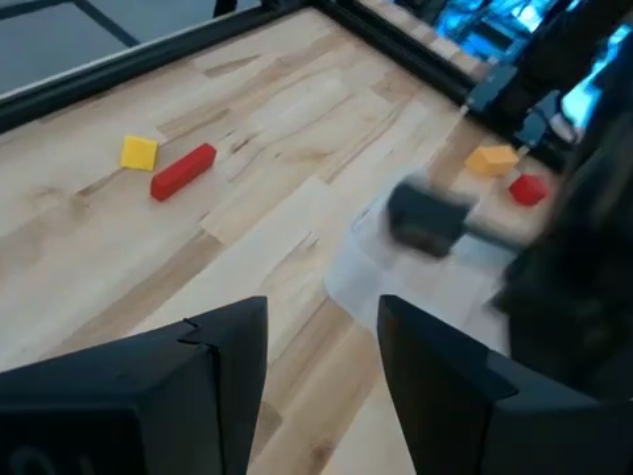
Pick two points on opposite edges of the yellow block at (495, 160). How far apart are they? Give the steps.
True size ~ 6.7 cm
Edge pixels: (466, 160), (517, 160)
Apparent size = 517 - 466 = 51 px
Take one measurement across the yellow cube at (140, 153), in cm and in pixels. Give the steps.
True size ~ 3.0 cm
Edge pixels: (123, 150), (154, 156)
Apparent size = sqrt((154 - 123)**2 + (156 - 150)**2) = 32 px
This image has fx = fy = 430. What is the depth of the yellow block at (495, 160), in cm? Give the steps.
Depth = focal length * true size / apparent size = 430 * 6.7 / 51 = 56.5 cm
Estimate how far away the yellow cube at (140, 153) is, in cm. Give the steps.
Depth = focal length * true size / apparent size = 430 * 3.0 / 32 = 40.3 cm
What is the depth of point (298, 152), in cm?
49.7
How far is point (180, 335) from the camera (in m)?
0.072
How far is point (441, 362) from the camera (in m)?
0.071
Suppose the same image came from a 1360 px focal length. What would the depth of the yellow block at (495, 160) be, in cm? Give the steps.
Depth = focal length * true size / apparent size = 1360 * 6.7 / 51 = 178.7 cm
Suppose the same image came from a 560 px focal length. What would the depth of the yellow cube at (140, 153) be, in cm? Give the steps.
Depth = focal length * true size / apparent size = 560 * 3.0 / 32 = 52.5 cm
